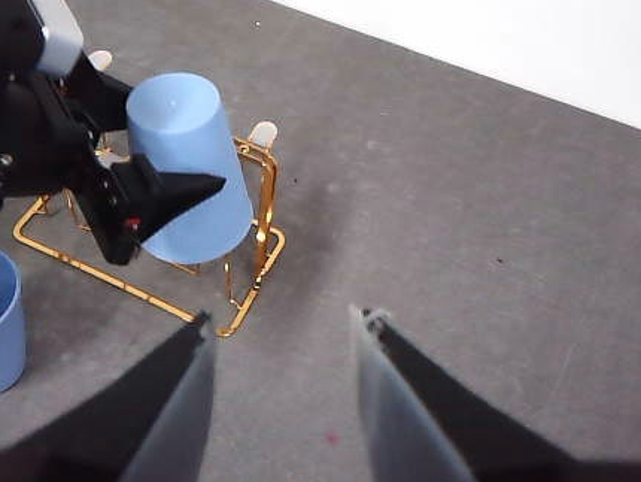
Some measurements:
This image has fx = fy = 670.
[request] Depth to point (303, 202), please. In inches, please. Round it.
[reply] Roughly 27 in.
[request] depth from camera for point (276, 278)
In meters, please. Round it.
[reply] Roughly 0.63 m.
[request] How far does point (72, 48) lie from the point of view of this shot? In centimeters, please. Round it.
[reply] Roughly 31 cm.
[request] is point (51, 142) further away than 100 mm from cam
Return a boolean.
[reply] True
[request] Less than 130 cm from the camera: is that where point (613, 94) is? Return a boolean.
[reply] True
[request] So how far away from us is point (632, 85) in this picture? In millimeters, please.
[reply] Roughly 812 mm.
